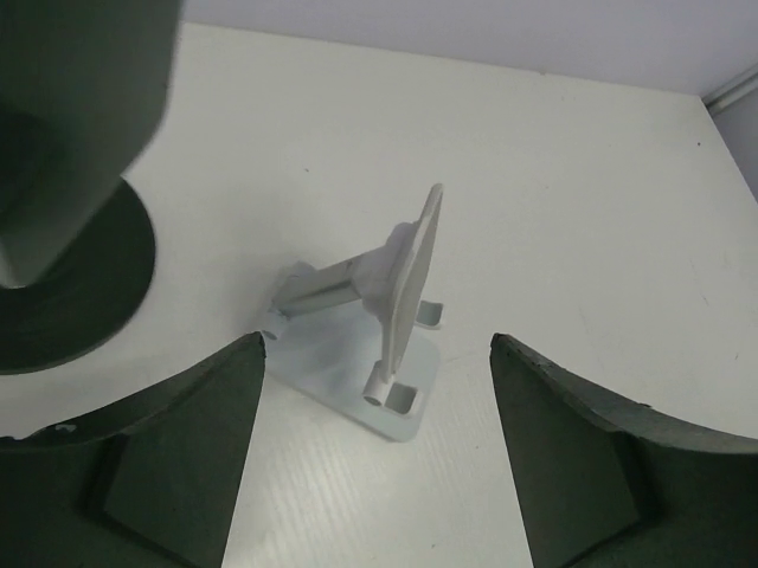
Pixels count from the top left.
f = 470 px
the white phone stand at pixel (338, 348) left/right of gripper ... left
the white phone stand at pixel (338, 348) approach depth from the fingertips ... 6.3 centimetres
